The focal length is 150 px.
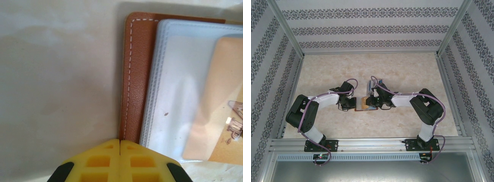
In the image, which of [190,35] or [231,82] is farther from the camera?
[231,82]

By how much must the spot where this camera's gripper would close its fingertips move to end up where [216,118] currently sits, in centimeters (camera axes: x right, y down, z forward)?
(6.7, -1.6, 1.0)

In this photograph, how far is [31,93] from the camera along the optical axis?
66 mm

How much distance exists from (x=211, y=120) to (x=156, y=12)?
0.265 ft

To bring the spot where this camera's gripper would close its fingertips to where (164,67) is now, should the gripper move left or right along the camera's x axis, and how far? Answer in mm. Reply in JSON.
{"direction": "right", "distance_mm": 23}

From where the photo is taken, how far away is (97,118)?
82 mm

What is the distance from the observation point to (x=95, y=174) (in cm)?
5.8

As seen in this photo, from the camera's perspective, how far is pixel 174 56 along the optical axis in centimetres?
7.6

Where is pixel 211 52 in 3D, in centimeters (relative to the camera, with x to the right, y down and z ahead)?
(5.1, -2.2, 8.1)

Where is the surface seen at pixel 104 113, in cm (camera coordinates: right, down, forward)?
(-0.8, 1.2, 8.3)

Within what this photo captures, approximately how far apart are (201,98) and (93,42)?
0.073 metres

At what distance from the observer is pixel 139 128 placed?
0.297 ft

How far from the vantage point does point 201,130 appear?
10.5 cm

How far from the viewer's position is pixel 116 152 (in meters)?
0.072

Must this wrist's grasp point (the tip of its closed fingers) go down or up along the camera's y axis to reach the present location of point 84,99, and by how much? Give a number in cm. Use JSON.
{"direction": "up", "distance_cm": 3.1}

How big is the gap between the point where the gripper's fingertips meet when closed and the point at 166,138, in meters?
0.031

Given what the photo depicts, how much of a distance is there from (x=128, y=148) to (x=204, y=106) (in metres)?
0.058

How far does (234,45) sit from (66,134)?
0.103 metres

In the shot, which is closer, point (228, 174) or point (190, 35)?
point (190, 35)

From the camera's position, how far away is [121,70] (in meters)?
0.077

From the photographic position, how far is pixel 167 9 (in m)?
0.074

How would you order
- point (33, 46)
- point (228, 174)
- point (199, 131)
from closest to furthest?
point (33, 46)
point (199, 131)
point (228, 174)

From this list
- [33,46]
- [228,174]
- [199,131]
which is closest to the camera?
[33,46]

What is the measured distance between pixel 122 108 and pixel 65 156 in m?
0.042

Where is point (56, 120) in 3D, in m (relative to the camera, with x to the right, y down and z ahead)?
(-0.031, 0.014, 0.074)
